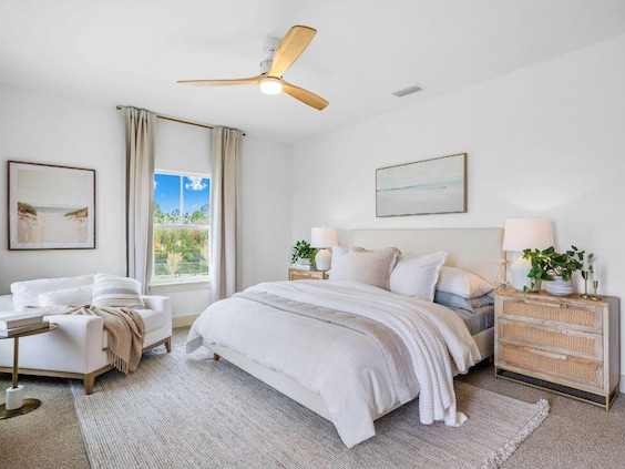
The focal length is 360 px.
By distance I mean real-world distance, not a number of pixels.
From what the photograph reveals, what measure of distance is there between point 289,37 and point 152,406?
8.61ft

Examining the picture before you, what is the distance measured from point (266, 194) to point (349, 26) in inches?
132

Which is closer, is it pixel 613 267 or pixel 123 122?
pixel 613 267

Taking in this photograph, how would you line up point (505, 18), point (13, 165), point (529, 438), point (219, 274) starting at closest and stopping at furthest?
point (529, 438), point (505, 18), point (13, 165), point (219, 274)

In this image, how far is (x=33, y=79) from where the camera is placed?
3584 mm

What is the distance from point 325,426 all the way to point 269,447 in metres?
0.38

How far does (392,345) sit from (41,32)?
11.0 feet

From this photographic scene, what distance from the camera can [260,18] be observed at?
2.53 meters

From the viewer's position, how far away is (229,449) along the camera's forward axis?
203 centimetres

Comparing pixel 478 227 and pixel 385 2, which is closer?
pixel 385 2

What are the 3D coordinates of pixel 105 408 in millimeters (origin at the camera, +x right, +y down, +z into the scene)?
(-1410, 1188, 2516)

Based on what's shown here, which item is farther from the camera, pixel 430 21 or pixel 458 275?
pixel 458 275

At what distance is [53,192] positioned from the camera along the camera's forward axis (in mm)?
3974

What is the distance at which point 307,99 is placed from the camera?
3.14 m

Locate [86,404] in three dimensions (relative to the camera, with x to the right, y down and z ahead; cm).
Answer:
(-158, 119, 258)

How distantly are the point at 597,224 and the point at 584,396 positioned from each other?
4.27ft

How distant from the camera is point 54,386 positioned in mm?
2887

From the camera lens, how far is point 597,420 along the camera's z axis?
228 cm

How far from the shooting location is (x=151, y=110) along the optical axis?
4438 mm

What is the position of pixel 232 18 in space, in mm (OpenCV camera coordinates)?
(-556, -1502, 2540)

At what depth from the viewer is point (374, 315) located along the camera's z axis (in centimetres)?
246

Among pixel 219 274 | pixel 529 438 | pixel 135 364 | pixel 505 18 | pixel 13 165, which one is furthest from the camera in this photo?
pixel 219 274

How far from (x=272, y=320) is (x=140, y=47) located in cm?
240
